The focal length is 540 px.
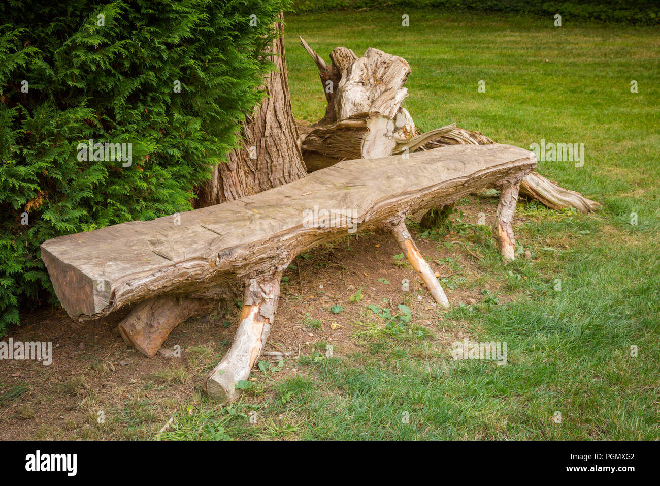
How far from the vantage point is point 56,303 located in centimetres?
378

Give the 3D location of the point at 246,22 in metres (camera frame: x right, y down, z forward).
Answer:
(-0.65, -1.71, 4.24)

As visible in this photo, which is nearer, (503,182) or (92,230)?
(92,230)

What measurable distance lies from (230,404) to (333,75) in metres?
5.18

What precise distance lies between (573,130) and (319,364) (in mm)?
7192

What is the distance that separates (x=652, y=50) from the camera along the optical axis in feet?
49.0

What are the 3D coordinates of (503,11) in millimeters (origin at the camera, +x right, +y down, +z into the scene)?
(6888, -9168, 21641)

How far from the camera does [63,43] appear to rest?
335 centimetres

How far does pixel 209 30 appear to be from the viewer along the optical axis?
3.95 metres

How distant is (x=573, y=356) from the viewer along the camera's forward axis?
3574mm

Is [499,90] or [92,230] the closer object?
[92,230]

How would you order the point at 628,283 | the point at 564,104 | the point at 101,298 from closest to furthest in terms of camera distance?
the point at 101,298 < the point at 628,283 < the point at 564,104

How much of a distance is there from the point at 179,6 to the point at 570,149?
6369 mm

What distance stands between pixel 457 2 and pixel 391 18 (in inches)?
128

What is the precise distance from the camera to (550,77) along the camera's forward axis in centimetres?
1259

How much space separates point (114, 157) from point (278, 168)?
2.08m

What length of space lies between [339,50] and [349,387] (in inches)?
200

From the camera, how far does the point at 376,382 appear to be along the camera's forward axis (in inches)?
130

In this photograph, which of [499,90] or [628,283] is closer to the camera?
[628,283]

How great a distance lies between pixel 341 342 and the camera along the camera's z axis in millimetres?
3752

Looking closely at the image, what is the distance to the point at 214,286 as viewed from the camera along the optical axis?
3670mm

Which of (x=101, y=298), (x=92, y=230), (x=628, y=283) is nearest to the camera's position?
(x=101, y=298)

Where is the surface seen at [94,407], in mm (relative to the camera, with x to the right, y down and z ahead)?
(-1339, 938, 3100)
